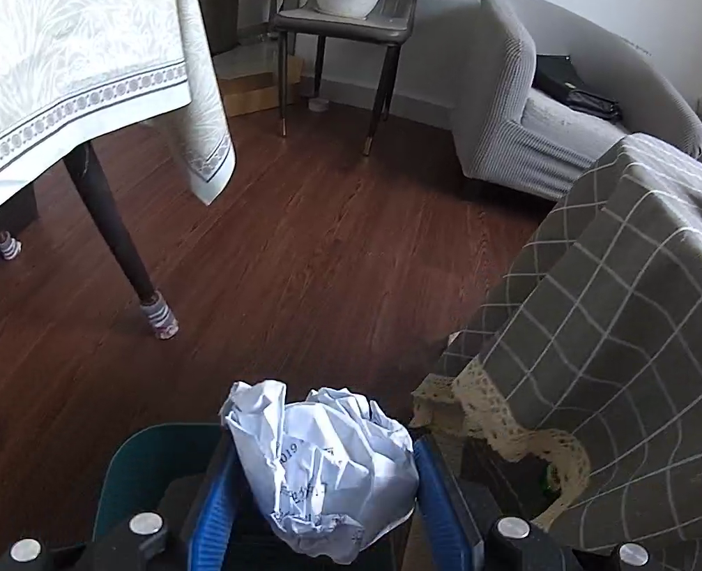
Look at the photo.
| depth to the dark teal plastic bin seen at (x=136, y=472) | 0.305 m |
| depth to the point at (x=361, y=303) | 0.858 m |
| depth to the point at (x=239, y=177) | 1.166 m |
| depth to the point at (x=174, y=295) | 0.801 m |
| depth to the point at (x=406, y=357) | 0.771 m |
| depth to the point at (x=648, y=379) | 0.220 m |
